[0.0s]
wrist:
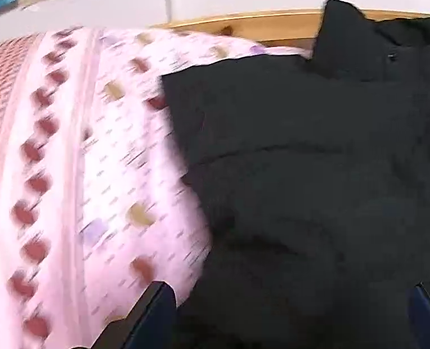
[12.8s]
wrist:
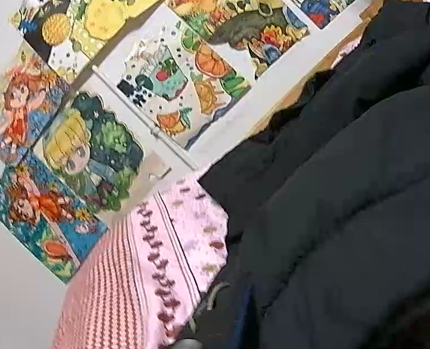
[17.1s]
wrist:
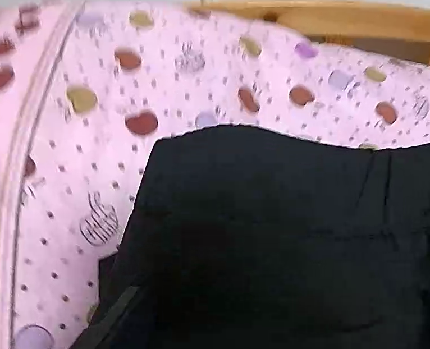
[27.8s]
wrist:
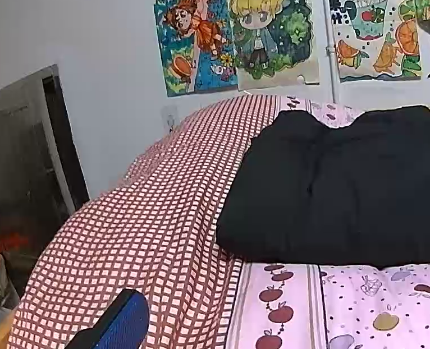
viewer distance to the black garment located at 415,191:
292 millimeters.
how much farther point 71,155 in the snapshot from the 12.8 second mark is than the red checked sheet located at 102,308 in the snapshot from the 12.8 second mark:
562 millimeters.
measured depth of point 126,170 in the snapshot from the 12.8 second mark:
962 millimeters.
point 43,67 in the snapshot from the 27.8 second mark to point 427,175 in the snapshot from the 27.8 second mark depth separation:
964 millimeters.
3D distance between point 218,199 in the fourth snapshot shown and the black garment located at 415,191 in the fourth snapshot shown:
219 millimeters.
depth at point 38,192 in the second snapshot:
949 millimeters.
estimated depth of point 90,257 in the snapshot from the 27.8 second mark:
336 millimeters.
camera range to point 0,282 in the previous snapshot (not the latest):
131 millimeters.
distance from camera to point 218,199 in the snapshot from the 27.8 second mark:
403 millimeters.
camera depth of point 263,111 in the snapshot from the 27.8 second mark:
647 millimeters.
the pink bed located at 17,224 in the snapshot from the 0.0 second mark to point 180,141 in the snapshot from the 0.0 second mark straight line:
131 millimeters.
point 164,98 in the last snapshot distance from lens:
1159 millimeters.
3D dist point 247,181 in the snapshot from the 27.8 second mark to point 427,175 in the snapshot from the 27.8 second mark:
186 millimeters.
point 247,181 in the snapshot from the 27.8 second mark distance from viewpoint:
358 millimeters.
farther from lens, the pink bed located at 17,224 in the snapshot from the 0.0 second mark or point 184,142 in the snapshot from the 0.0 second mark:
Point 184,142 in the snapshot from the 0.0 second mark.
